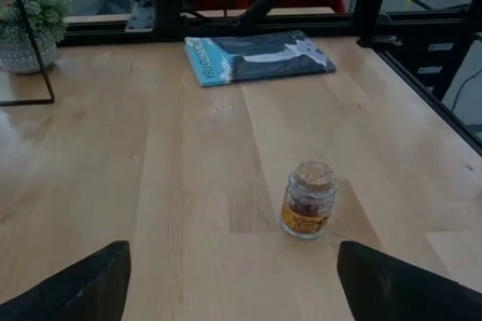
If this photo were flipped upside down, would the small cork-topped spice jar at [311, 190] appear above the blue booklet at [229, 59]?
Yes.

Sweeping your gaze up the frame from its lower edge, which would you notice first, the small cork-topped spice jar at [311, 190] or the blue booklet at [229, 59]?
The small cork-topped spice jar.

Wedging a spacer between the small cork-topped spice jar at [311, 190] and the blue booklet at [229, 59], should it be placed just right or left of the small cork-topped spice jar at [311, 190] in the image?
Left.

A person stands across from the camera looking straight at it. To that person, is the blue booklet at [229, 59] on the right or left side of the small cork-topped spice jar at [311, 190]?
Right.

